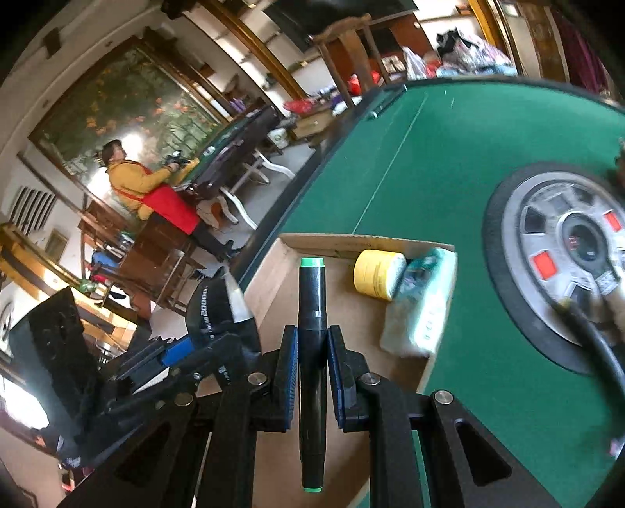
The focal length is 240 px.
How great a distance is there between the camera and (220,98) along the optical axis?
2.452 meters

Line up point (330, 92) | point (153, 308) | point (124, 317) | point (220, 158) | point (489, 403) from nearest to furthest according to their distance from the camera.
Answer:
point (489, 403)
point (220, 158)
point (330, 92)
point (124, 317)
point (153, 308)

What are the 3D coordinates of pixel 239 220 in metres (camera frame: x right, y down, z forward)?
(-0.695, -0.501, 2.293)

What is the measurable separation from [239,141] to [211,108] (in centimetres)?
183.1

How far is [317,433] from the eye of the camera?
0.102 metres

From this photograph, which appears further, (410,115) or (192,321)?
(410,115)

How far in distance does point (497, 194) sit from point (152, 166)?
3.145 m

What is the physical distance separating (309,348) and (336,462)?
4.60 inches

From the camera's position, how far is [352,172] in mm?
331

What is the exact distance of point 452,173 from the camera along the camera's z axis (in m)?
0.224

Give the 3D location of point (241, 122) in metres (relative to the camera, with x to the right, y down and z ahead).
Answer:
(-0.516, -1.138, 1.539)

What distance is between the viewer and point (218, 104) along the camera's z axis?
8.116 ft

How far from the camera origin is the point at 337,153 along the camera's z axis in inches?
15.39

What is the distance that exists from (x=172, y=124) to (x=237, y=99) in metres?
0.929

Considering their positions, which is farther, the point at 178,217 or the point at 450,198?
the point at 178,217

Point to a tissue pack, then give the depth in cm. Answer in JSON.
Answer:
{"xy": [418, 312], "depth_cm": 13.6}

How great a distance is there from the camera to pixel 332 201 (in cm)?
32.2

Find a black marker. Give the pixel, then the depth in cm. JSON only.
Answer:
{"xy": [312, 351], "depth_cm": 11.3}

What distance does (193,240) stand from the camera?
181.0 centimetres
